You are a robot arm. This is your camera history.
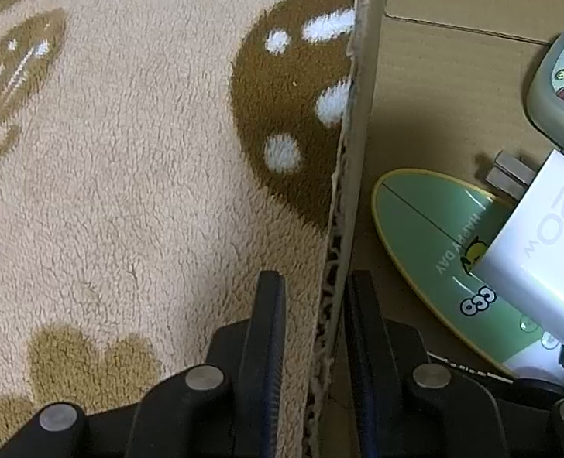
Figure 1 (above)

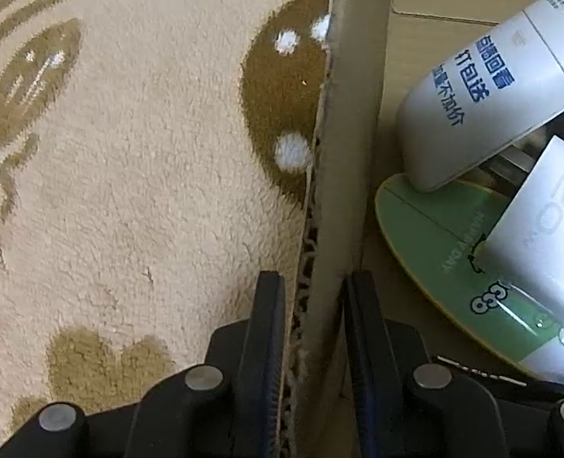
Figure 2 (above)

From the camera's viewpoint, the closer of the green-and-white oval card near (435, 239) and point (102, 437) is point (102, 437).
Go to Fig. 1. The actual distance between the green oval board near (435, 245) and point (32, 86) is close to 0.226 m.
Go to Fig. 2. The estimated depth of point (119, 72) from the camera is 0.233 m.
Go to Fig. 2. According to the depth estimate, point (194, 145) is 0.209 m from the camera.
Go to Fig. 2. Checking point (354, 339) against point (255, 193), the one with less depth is point (354, 339).
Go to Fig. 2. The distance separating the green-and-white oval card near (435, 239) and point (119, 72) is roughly 0.179 m.
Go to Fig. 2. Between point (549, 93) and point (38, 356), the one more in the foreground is point (549, 93).
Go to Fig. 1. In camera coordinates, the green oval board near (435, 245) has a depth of 0.169 m.
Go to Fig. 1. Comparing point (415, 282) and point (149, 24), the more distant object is point (149, 24).
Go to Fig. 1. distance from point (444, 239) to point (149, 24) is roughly 0.180 m
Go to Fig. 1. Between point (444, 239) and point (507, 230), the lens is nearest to point (507, 230).
